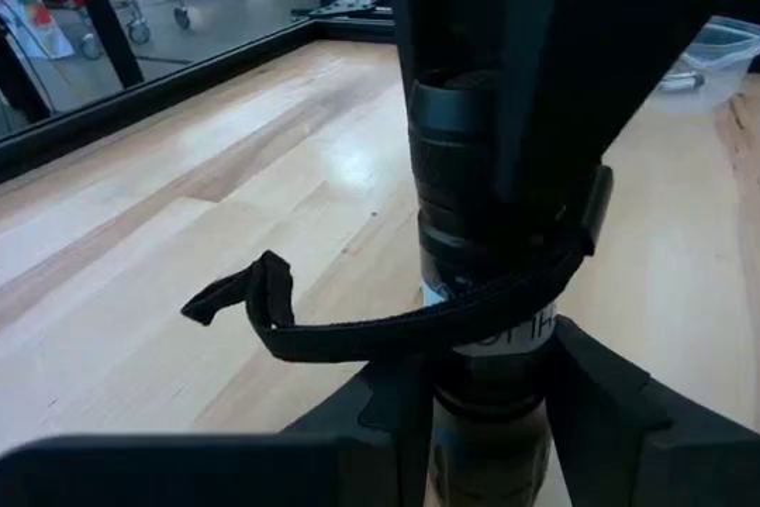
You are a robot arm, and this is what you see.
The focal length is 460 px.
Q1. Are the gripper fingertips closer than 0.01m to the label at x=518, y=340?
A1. No

